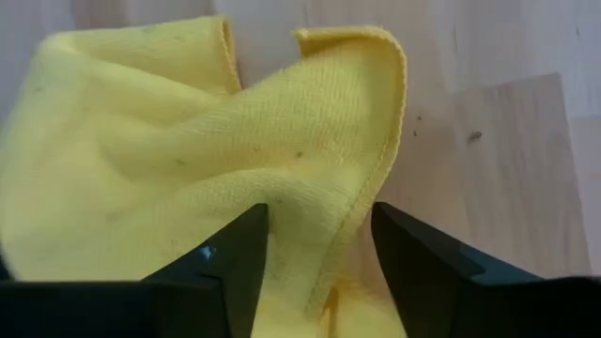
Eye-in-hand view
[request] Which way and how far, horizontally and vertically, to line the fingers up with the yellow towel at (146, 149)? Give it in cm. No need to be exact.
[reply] Left 7 centimeters / up 2 centimeters
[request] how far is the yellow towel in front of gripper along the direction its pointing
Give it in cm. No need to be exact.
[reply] 2 centimeters
